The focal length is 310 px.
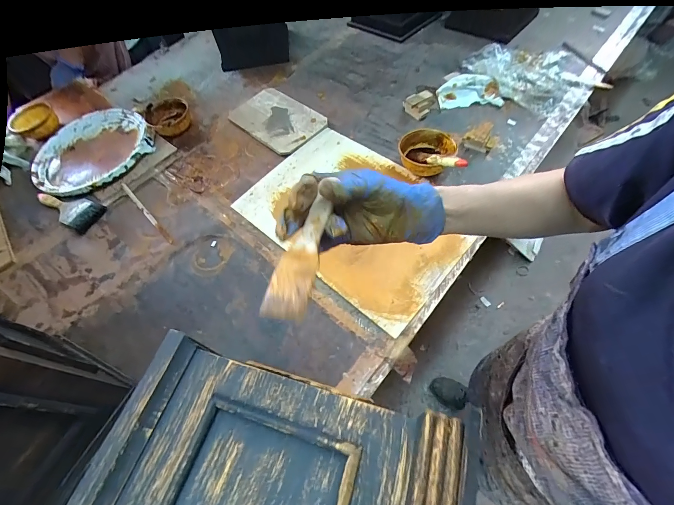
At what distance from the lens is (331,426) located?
265 millimetres

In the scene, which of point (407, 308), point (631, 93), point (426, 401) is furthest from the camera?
point (631, 93)

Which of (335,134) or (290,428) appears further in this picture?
(335,134)

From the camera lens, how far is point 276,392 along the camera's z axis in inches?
11.21

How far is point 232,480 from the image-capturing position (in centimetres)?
25.3

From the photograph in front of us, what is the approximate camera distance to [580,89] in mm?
707

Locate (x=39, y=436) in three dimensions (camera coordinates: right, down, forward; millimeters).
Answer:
(-335, 207, 350)

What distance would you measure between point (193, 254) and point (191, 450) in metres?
0.42

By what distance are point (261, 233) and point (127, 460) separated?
42.7cm

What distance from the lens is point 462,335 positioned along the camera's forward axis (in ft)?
3.85

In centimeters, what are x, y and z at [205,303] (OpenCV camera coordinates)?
(-23.7, 9.2, 56.1)

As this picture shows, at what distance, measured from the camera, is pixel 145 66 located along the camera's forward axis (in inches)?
40.11

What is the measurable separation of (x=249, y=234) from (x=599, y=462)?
585mm

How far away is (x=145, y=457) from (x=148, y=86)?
3.428 ft

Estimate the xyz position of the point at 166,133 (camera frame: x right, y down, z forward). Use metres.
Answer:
(-0.439, -0.305, 0.800)

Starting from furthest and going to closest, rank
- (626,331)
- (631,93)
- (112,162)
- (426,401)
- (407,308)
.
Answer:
(631,93) → (426,401) → (112,162) → (407,308) → (626,331)

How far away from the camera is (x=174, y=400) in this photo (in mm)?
291

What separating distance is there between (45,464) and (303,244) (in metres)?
0.43

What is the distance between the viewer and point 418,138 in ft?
2.14

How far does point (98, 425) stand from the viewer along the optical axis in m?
0.42

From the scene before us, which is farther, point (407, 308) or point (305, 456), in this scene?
point (407, 308)

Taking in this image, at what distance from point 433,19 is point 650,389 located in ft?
3.17

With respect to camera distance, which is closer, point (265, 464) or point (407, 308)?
point (265, 464)
